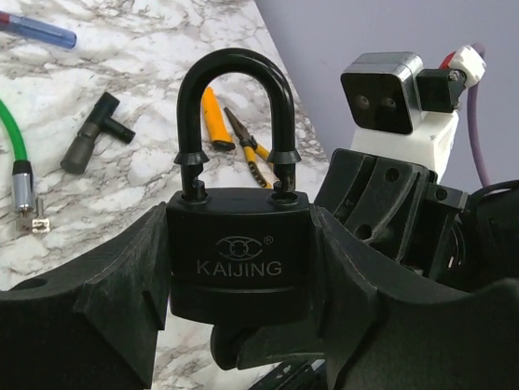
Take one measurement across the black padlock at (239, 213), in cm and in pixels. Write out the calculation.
True span ≈ 9.7 cm
Opposite edges: (239, 48), (239, 325)
Apparent span = 325 - 48 = 277 px
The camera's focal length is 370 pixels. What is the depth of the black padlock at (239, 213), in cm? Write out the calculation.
Depth = focal length × true span / apparent span = 370 × 9.7 / 277 = 13.0 cm
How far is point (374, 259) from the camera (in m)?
0.09
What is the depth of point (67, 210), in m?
0.43
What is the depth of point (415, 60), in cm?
19.3
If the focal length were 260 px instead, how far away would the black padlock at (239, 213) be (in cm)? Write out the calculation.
Depth = focal length × true span / apparent span = 260 × 9.7 / 277 = 9.1 cm
